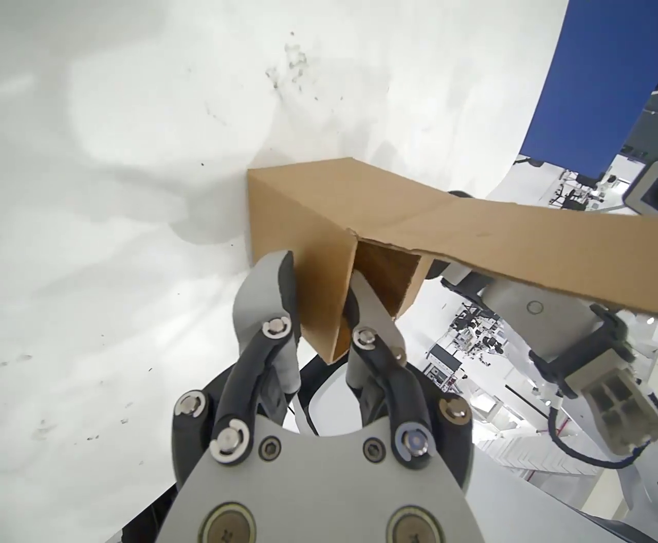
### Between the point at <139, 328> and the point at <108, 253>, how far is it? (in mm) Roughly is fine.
52 mm

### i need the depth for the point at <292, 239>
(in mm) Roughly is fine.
119 mm

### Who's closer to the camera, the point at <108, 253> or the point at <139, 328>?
the point at <108, 253>

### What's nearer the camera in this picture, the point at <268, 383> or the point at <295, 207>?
the point at <268, 383>

